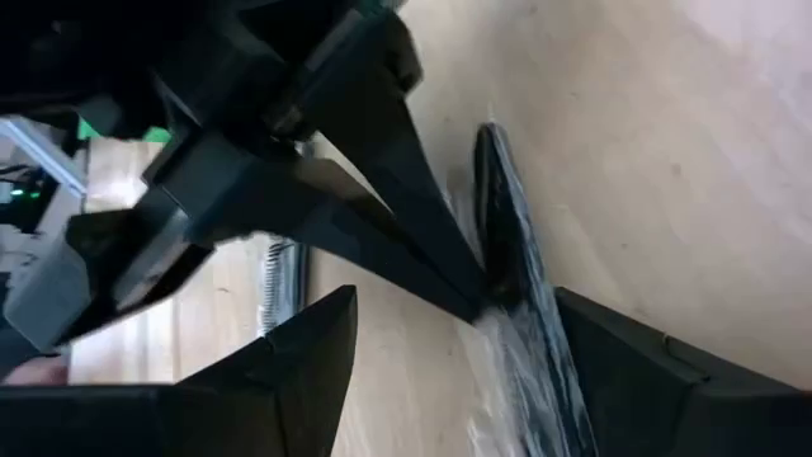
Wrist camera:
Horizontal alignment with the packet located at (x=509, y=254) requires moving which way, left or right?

In this image, the packet located at (x=509, y=254) sits on the gripper's right.

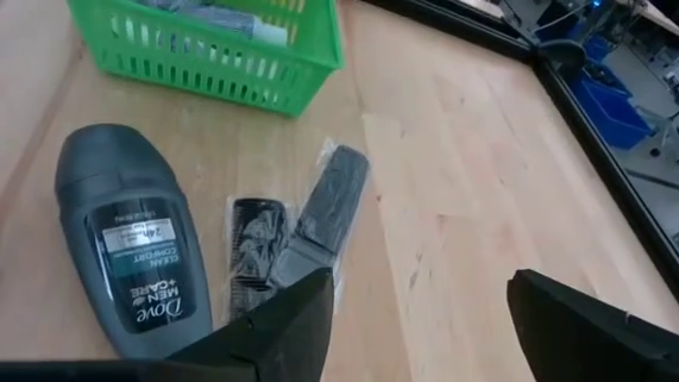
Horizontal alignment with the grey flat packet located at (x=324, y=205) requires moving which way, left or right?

In this image, the grey flat packet located at (x=324, y=205) sits on the gripper's left.

